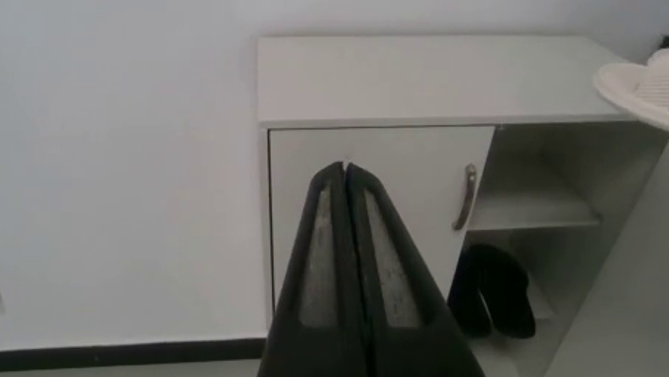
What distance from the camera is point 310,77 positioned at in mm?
537

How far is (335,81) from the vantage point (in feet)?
1.74

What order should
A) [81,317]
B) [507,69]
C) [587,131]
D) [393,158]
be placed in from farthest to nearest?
1. [81,317]
2. [587,131]
3. [507,69]
4. [393,158]

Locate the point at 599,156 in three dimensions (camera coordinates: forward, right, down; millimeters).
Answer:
(698, 372, -44)

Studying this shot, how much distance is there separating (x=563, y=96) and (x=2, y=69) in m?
0.72

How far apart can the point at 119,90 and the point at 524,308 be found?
0.71 meters

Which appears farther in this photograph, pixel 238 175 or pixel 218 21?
pixel 238 175

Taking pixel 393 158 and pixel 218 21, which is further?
pixel 218 21

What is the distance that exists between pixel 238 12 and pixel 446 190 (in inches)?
14.46

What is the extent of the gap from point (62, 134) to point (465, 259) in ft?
2.29

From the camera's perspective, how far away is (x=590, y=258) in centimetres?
72.0

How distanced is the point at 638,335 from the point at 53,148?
2.874 feet

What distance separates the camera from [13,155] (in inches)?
28.16

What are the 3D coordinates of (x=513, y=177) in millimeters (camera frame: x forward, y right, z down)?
(773, 281, -17)

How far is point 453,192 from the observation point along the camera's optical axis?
53.6 centimetres

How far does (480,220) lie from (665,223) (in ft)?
0.68

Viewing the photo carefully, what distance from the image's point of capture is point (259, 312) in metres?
0.98

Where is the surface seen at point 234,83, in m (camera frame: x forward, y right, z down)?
(0.704, -0.147, -0.154)

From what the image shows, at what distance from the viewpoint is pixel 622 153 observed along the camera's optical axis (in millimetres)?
652

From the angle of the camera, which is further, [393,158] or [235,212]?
[235,212]

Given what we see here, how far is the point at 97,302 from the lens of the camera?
910 millimetres

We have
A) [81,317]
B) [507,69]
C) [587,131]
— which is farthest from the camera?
[81,317]

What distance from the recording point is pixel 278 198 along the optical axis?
0.49m
